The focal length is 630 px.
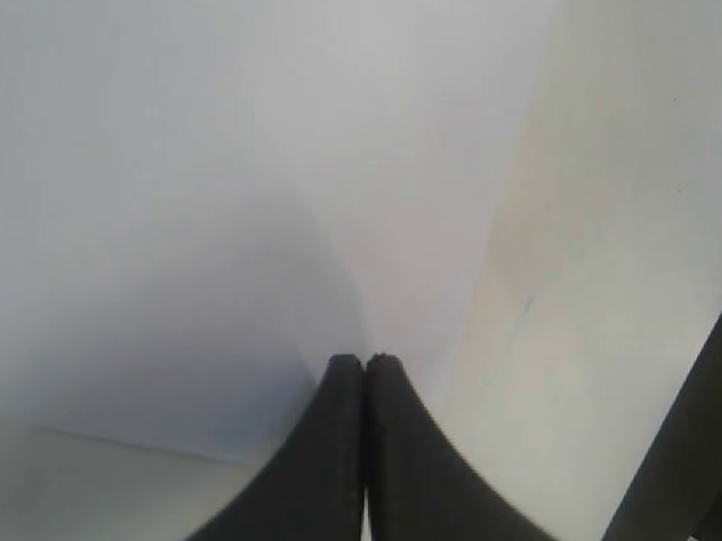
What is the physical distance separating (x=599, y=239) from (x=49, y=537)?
157mm

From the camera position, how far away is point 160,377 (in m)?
0.101

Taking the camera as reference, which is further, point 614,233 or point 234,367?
point 614,233

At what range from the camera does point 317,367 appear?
12.2 cm

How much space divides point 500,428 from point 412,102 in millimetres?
84

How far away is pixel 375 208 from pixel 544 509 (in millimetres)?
106

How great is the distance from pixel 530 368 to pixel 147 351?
10.6 cm

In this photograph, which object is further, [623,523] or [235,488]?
[623,523]

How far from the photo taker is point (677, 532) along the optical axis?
0.446m

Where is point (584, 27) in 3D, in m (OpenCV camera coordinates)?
(0.062, -0.068, 0.176)

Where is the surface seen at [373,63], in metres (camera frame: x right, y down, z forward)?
(0.003, -0.041, 0.126)

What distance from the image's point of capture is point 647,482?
1.255 ft

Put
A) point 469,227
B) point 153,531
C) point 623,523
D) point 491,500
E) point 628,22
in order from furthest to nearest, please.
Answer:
point 623,523
point 628,22
point 469,227
point 153,531
point 491,500

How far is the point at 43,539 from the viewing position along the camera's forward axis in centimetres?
9.2

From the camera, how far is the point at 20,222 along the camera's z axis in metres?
0.086

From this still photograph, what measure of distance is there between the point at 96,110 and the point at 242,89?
0.025m

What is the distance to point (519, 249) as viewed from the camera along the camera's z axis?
163 millimetres

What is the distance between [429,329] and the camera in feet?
0.467

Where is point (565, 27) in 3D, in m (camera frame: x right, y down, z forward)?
(0.055, -0.066, 0.170)

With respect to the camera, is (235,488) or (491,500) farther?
(235,488)

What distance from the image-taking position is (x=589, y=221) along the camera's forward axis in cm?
18.5

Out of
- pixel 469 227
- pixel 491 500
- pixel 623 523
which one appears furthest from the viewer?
pixel 623 523

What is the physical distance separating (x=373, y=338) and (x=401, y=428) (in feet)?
0.137
